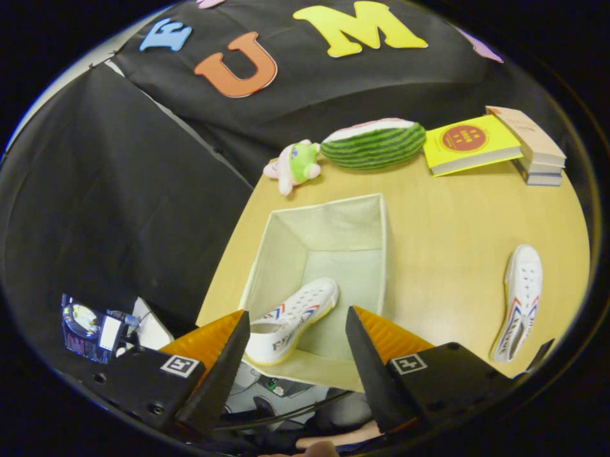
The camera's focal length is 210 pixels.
### At what distance from the camera does the small plush toy near (296, 165) appear?
57.0 cm.

### The watermelon-shaped cushion near (373, 145) is how far from the camera?
44.5 cm.

### Pixel (408, 162) — depth?
49.6 cm.

### Does pixel (210, 348) fall at a range of less than 13 cm from the camera? Yes or no?
Yes.

